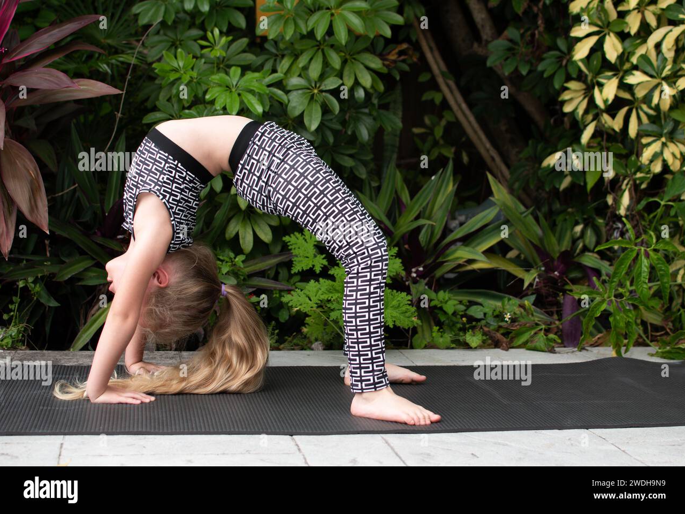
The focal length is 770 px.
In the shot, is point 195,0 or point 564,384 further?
point 195,0

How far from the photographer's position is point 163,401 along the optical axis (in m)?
2.60

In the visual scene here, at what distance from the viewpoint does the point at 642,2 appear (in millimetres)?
3693

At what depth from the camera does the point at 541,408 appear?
8.52ft

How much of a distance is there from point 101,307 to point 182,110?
3.42 feet

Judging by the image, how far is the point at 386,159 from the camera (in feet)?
15.8

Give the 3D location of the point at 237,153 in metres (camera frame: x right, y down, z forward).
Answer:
(-0.35, -0.34, 2.56)

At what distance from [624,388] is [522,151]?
243 cm

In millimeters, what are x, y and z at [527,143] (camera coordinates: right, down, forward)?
(1222, -748, 5106)

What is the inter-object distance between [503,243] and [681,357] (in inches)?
64.6

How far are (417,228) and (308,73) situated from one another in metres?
0.99

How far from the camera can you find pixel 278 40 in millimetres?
3995

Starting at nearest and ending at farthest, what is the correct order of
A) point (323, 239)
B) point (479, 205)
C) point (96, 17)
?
point (323, 239) → point (96, 17) → point (479, 205)

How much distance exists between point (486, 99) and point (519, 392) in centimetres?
263

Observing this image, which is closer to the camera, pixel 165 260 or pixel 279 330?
pixel 165 260

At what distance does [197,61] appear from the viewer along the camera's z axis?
12.3ft

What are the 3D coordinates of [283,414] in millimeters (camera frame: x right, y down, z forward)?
(-188, 500, 2460)

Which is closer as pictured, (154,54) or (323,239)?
(323,239)

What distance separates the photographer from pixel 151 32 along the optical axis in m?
4.19

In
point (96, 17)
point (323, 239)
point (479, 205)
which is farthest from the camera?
point (479, 205)

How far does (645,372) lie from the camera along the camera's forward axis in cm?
315

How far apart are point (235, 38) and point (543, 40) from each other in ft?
5.73

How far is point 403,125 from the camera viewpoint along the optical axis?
5.31 m
